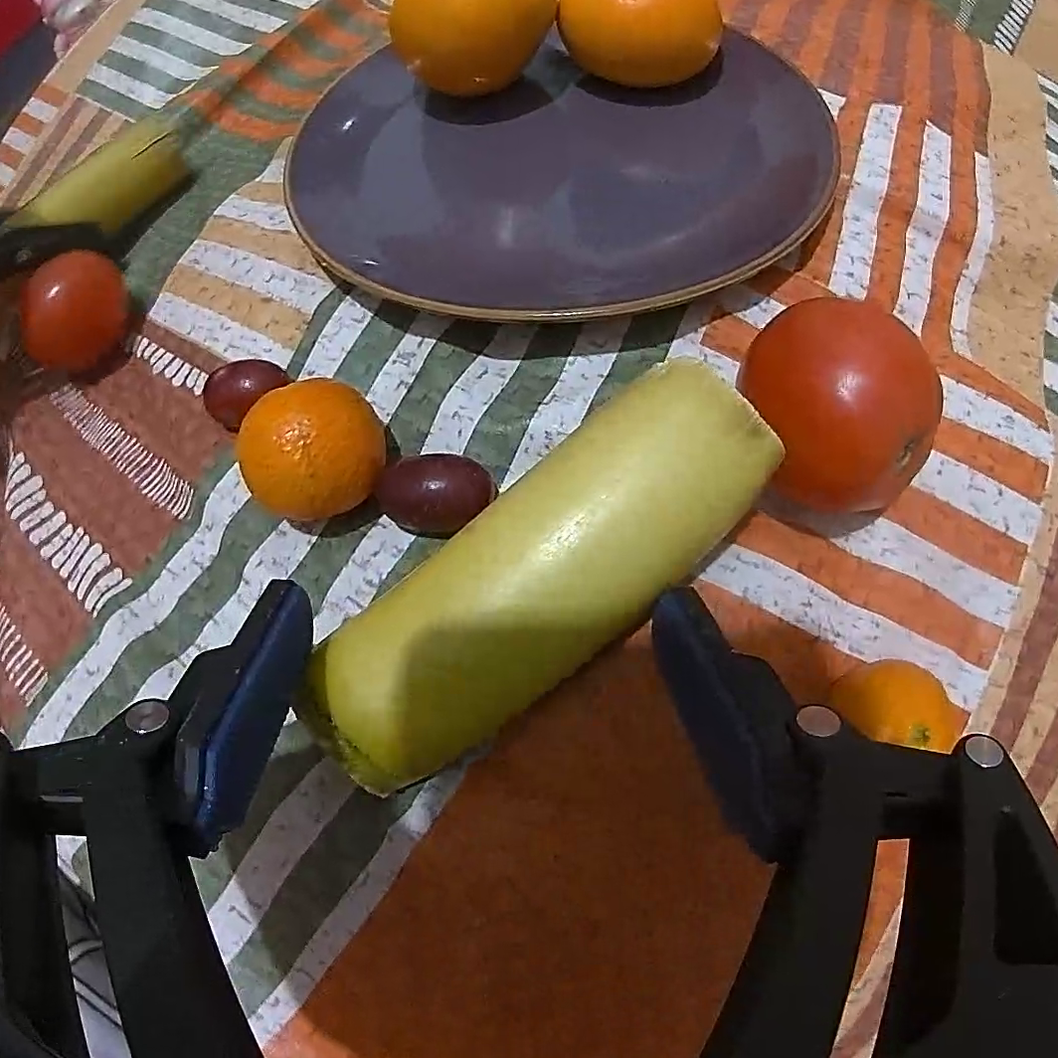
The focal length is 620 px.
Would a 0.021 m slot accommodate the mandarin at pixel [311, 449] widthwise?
no
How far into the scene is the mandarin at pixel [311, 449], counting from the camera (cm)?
That's 13.5 cm.
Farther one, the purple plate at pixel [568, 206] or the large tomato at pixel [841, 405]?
The purple plate is more distant.
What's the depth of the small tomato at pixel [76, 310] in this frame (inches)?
About 7.0 in from the camera.
